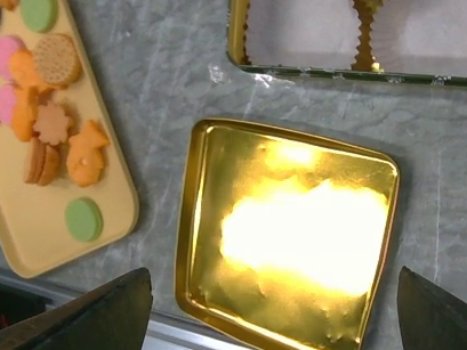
[request] Which lateral side of the orange cookie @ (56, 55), as seen in the photo, are the fingertips on?
[reply] Right.
[request] Which vertical direction in the frame gets the orange cookie over to the yellow tray @ (287, 214)?
[reply] Down.
[request] Which side is the yellow tray @ (287, 214) on compared to the orange cookie in the image, right or left?
[reply] Right.
